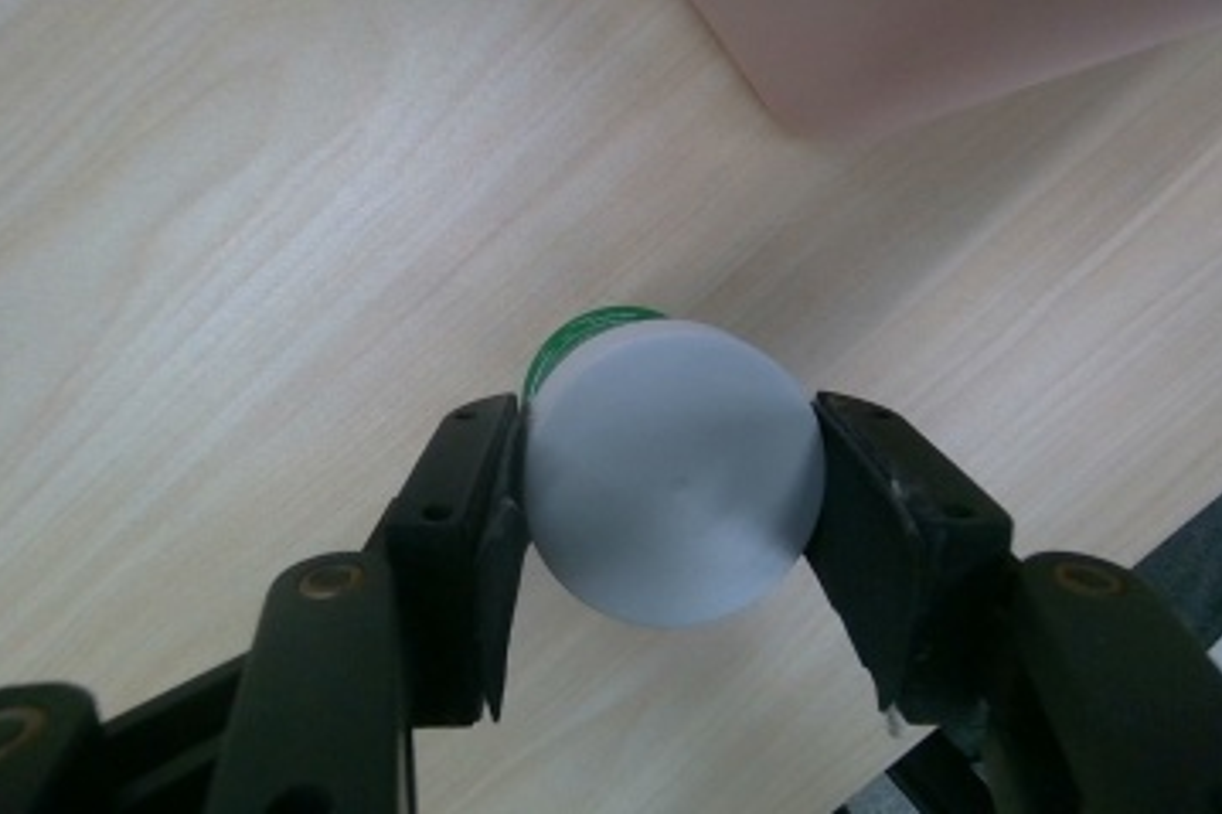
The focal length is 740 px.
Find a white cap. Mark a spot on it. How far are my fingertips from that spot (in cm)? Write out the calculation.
Where the fingertips would meet: at (659, 454), depth: about 11.4 cm
White cap: at (675, 471), depth: about 9.3 cm
Ahead = object depth - fingertip depth = 9.3 - 11.4 = -2.1 cm
Right of the fingertips: about 0.0 cm
Down from the fingertips: about 0.1 cm
Distance = sqrt(ahead^2 + right^2 + down^2) = sqrt((-2.1)^2 + 0.0^2 + 0.1^2) = 2.1 cm
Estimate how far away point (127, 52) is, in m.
0.162
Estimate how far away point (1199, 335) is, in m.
0.208
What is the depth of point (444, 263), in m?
0.180
